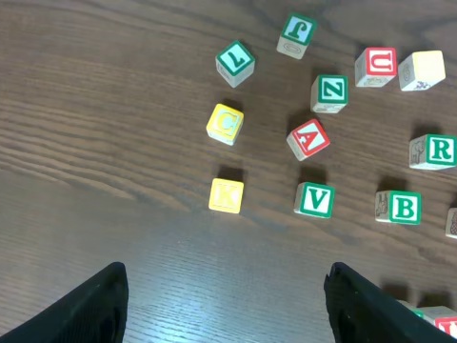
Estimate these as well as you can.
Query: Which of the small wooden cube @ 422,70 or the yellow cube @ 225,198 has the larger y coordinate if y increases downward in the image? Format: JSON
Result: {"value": "the yellow cube"}
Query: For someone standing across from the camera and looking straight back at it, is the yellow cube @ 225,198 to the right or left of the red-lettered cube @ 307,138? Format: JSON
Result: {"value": "right"}
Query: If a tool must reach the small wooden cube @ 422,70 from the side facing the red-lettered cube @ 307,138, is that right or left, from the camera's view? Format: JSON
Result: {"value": "left"}
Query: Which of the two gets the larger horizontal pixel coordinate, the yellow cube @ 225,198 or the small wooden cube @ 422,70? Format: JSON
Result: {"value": "the small wooden cube"}
